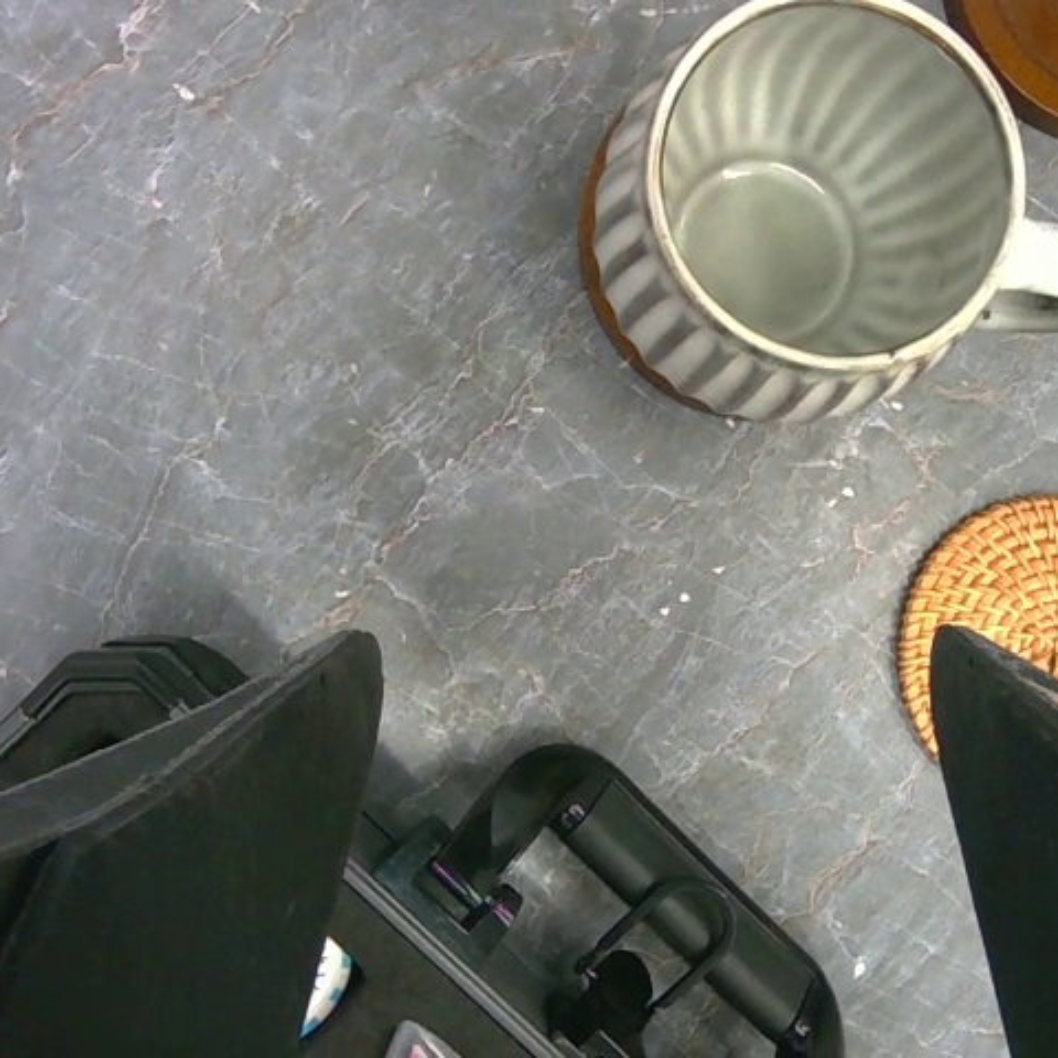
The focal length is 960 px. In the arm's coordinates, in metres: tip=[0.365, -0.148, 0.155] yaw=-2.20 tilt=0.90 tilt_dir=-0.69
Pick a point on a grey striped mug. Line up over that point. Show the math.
Grey striped mug: at (814, 236)
Where the gripper would land: (619, 600)
Error right in the image ~ 0.057 m
Error up in the image ~ 0.108 m
Image right, in the arm's axes = (cos(yaw), sin(yaw)) = (cos(-2.20), sin(-2.20)) = (-0.589, -0.808)
Image up, in the arm's axes = (-sin(yaw), cos(yaw)) = (0.808, -0.589)
Move = error right * image right + error up * image up = 0.057 * (-0.589, -0.808) + 0.108 * (0.808, -0.589) = (0.054, -0.110) m
Target = tip + move = (0.365, -0.148) + (0.054, -0.110) = (0.419, -0.258) m
Length of the move = sqrt(0.054**2 + (-0.110)**2) = 0.123 m
Lined up before moving (within 0.02 m)? 0.123 >= 0.02, so no
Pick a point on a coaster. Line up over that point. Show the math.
Coaster: at (1048, 574)
Where the gripper would land: (619, 600)
Error right in the image ~ 0.135 m
Error up in the image ~ 0.007 m
Image right, in the arm's axes = (cos(yaw), sin(yaw)) = (cos(-2.20), sin(-2.20)) = (-0.589, -0.808)
Image up, in the arm's axes = (-sin(yaw), cos(yaw)) = (0.808, -0.589)
Move = error right * image right + error up * image up = 0.135 * (-0.589, -0.808) + 0.007 * (0.808, -0.589) = (-0.074, -0.113) m
Target = tip + move = (0.365, -0.148) + (-0.074, -0.113) = (0.291, -0.261) m
Length of the move = sqrt((-0.074)**2 + (-0.113)**2) = 0.135 m
Lined up before moving (within 0.02 m)? 0.135 >= 0.02, so no
